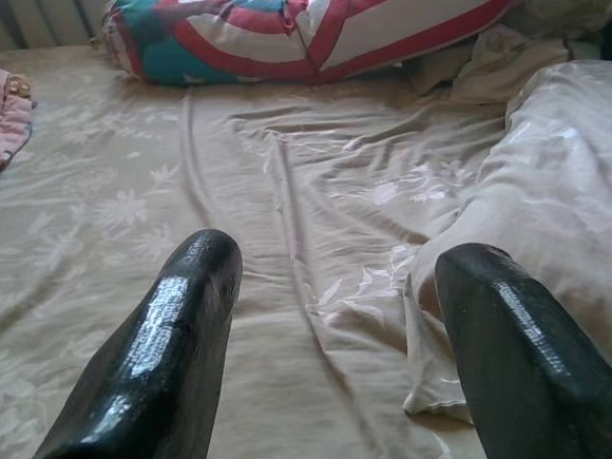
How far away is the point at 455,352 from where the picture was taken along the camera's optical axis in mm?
97

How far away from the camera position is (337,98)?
876mm

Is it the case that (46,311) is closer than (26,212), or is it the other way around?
(46,311)

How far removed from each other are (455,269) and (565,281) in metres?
0.298

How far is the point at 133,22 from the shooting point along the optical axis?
3.016ft

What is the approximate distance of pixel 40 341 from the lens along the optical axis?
44.0cm

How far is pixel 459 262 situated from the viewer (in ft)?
0.309

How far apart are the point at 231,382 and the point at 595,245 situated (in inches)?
13.35

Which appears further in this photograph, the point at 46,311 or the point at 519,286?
the point at 46,311

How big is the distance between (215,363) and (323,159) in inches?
25.34

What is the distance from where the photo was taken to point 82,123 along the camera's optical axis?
0.860 metres

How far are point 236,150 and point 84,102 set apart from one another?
0.442 m

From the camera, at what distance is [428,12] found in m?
0.772

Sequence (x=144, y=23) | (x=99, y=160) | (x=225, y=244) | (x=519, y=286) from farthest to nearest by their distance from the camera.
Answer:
1. (x=144, y=23)
2. (x=99, y=160)
3. (x=225, y=244)
4. (x=519, y=286)

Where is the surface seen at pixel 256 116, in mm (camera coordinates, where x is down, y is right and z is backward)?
(-219, -97, -832)

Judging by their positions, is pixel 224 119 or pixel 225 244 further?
pixel 224 119

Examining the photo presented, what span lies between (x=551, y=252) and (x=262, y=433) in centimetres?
28.7

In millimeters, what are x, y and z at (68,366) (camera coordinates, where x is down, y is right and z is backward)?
(136, -236, -414)

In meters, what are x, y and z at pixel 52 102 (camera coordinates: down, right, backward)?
(-0.284, -0.570, -0.949)

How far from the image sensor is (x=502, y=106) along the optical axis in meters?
0.812

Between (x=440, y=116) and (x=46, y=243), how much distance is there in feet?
2.253

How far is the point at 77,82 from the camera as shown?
1.035 m

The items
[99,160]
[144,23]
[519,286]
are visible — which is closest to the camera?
[519,286]
